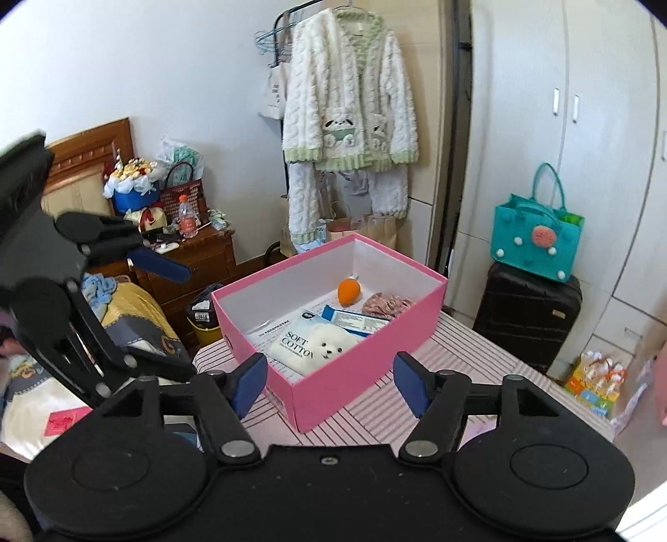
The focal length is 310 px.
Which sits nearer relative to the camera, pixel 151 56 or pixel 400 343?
pixel 400 343

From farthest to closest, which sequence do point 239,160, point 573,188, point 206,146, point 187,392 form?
1. point 239,160
2. point 206,146
3. point 573,188
4. point 187,392

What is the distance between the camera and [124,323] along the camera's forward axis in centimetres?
83.1

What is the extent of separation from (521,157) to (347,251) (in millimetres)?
796

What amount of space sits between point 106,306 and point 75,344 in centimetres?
100.2

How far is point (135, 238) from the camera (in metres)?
0.22

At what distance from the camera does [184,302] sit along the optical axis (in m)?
1.21

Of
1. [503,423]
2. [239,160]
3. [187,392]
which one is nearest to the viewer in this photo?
[503,423]

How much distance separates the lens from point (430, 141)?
3.846 ft

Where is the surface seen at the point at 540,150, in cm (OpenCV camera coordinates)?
(71.5, -46.9, 79.2)

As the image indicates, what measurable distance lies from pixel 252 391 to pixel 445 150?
1.35 meters

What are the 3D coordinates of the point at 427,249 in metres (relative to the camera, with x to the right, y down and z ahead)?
(0.475, -0.196, 1.447)

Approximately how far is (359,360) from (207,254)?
1.01m

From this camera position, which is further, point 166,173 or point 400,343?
point 166,173

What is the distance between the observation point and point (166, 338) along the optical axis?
3.116 feet

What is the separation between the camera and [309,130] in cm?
93.1

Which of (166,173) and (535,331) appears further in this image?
(166,173)

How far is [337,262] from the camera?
56.2cm

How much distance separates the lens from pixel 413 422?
0.37 m

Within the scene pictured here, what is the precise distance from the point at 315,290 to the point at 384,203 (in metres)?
0.95

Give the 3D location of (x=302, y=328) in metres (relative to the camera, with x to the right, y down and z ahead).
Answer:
(-0.040, 0.059, 0.466)

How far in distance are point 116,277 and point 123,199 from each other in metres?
0.32

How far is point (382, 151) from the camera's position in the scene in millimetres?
1137
